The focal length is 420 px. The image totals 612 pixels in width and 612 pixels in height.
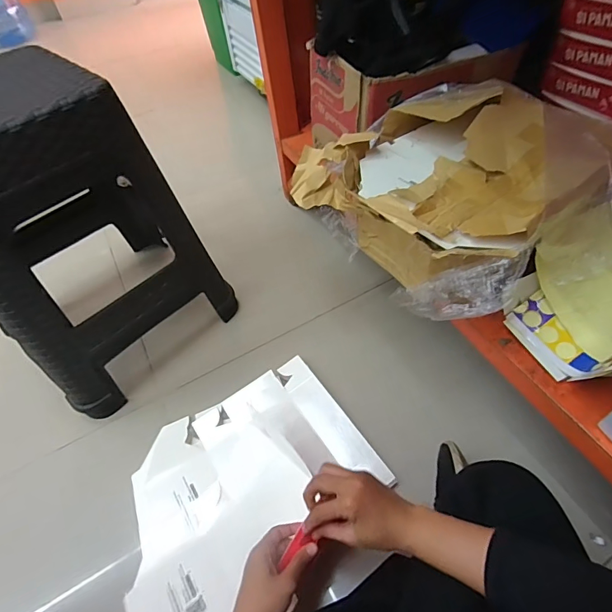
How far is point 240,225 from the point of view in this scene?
1.105 metres

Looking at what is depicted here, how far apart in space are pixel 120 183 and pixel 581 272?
684mm

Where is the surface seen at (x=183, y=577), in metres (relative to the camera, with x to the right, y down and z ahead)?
(-0.166, 0.369, 0.602)

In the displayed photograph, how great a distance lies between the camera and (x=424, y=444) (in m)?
0.709

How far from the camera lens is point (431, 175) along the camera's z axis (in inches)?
24.06

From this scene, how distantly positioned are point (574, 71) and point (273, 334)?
79.0 cm

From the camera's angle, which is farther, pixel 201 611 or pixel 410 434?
pixel 410 434

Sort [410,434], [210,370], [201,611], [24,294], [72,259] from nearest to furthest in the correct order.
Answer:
[201,611] → [24,294] → [410,434] → [210,370] → [72,259]

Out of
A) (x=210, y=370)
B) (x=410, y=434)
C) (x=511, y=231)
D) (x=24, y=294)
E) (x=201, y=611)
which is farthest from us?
(x=210, y=370)

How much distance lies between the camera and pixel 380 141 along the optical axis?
0.709 m

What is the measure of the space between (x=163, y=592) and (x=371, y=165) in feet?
2.218

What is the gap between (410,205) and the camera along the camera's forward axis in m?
0.574

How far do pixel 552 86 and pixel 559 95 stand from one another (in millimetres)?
23

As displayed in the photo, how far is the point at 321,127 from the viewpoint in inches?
34.14

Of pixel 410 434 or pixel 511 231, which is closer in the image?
pixel 511 231

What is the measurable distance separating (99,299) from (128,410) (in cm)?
30.1

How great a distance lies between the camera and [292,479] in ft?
2.153

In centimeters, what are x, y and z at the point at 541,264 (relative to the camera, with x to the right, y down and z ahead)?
(32.9, -5.9, 56.4)

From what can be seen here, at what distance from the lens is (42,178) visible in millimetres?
565

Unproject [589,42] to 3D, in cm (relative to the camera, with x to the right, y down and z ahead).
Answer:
(50.4, -46.9, 69.3)

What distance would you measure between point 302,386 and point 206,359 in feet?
0.785

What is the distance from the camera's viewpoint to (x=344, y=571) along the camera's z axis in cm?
64.5
